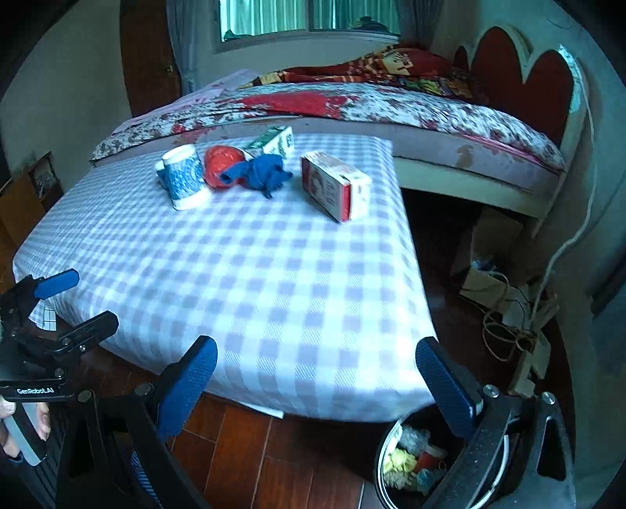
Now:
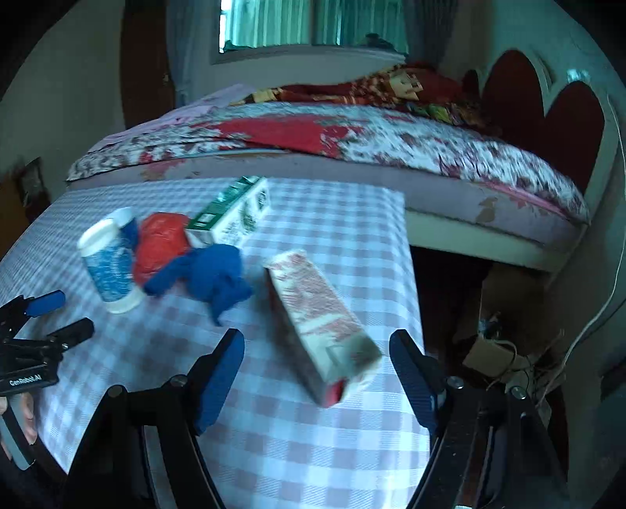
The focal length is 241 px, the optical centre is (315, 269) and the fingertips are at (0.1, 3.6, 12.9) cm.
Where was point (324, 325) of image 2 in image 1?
[338, 169]
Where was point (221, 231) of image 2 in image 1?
[268, 150]
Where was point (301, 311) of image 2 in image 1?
[324, 165]
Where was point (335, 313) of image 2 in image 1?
[344, 166]
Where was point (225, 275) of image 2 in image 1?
[275, 166]
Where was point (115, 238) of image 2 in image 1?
[194, 153]
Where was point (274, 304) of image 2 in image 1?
[306, 181]
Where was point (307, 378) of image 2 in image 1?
[329, 210]
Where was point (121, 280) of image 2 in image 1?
[196, 181]
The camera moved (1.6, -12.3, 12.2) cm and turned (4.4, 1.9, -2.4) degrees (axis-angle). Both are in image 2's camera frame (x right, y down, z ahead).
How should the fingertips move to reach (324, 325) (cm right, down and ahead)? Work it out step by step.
Match in image 1: (338, 169)
Lens distortion: too large to triangulate
Depth ≈ 13.7 cm
Right of the camera = (x - centre x) * depth / focal length = (324 - 315) * 13.7 / 241 = 0.5 cm
Down from the camera = (y - centre y) * depth / focal length = (325 - 269) * 13.7 / 241 = 3.2 cm
From the fingertips = (right, down, depth) - fingertips = (0.5, 3.2, 13.7) - (0.1, 3.6, 12.9) = (0.4, -0.4, 0.8) cm
Is that point where the fingertips would close? maybe
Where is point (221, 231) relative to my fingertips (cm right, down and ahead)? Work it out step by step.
Match in image 1: (268, 150)
Lens distortion: too large to triangulate
Depth ≈ 22.2 cm
Right of the camera ≈ -9.3 cm
Down from the camera ≈ -3.8 cm
From the fingertips = (right, down, depth) - fingertips = (-9.3, -3.8, 22.2) - (0.1, 3.6, 12.9) = (-9.4, -7.4, 9.3) cm
Is that point where the fingertips would close? no
